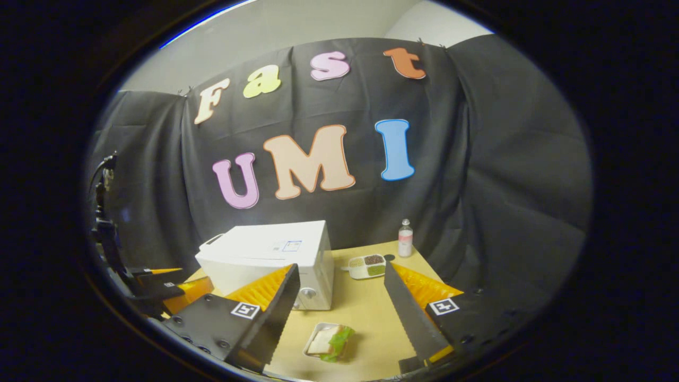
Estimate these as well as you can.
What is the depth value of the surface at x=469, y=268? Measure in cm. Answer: 69 cm
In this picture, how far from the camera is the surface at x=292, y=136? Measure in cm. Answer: 67 cm
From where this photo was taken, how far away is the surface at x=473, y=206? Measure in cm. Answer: 67 cm
